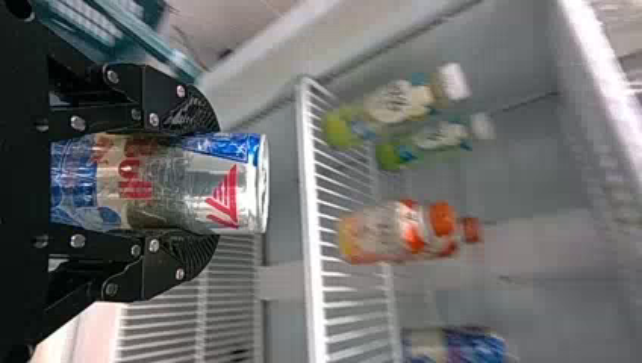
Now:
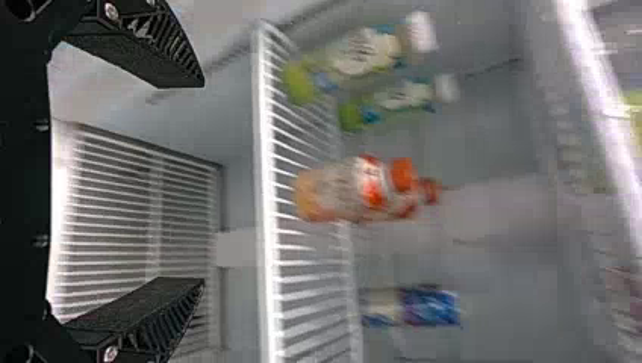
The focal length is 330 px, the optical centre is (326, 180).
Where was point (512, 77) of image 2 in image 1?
[551, 111]
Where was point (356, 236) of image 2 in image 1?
[398, 275]
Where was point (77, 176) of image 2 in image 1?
hidden
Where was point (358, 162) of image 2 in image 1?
[398, 207]
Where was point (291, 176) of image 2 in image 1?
[334, 219]
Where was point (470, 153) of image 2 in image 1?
[511, 187]
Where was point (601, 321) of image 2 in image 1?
out of view
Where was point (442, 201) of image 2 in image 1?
[485, 239]
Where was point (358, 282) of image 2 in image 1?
[401, 320]
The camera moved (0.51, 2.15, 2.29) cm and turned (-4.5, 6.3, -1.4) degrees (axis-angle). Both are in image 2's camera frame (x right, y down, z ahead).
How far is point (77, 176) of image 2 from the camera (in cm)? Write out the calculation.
In image 1: hidden, so can't triangulate
Depth by eye: about 61.2 cm
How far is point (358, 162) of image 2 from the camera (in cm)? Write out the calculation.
In image 1: (398, 207)
Lens distortion: small
Corrected for the turn = (398, 207) rotated by (4.5, -6.3, 1.4) degrees = (360, 182)
Shift in y = 182 - 162 = 20 px
Pixels from centre = 182 - 180 = 2 px
Depth = (focal length * move down - pixels from centre * move ahead) / shift = (330 * 2.15 - 2 * 2.29) / 20 = (709.5 - 4.58) / 20 = 704.92 / 20 = 35.2 cm
